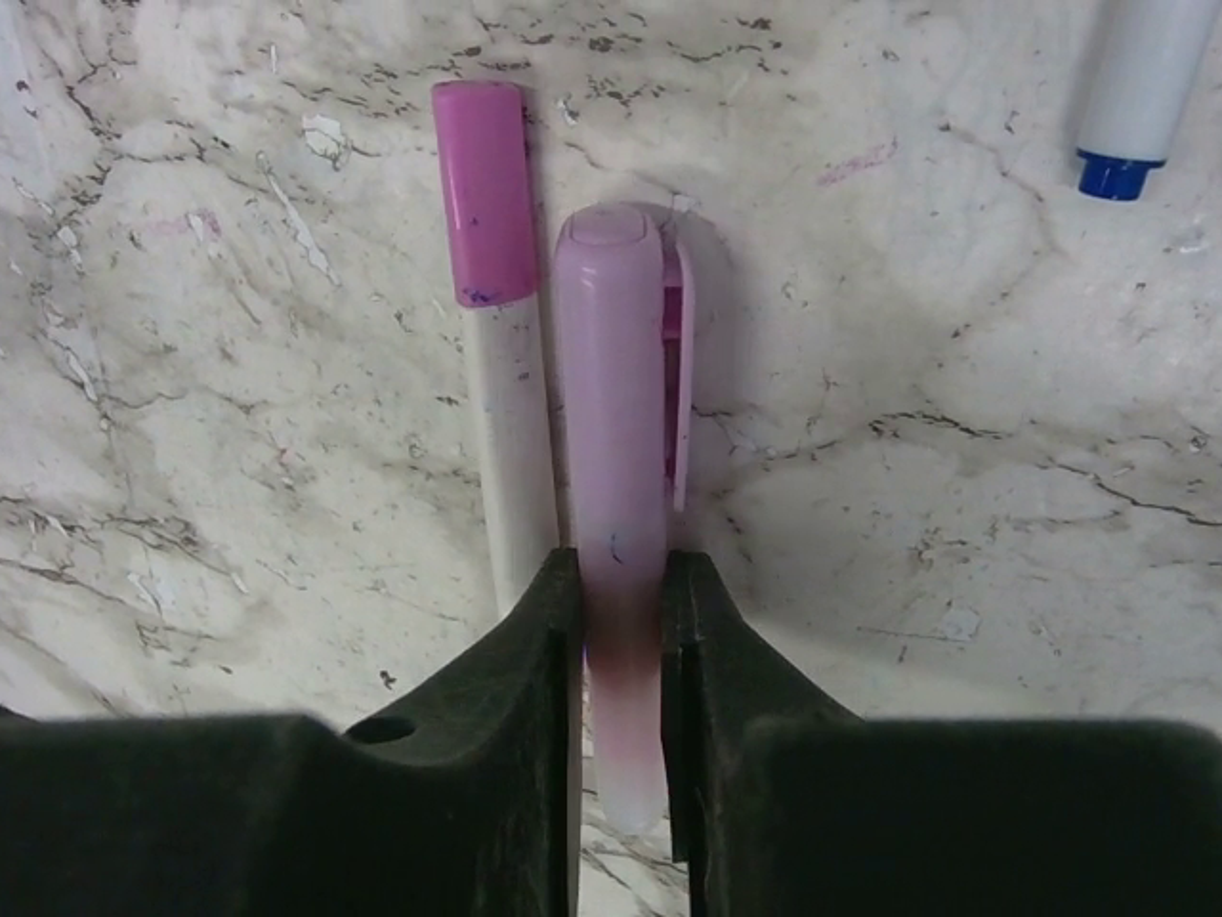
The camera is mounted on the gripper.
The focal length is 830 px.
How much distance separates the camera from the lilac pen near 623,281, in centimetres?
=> 11
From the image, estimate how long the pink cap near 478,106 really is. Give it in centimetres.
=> 3
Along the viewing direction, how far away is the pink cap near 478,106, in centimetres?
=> 11
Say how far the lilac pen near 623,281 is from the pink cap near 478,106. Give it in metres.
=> 0.03
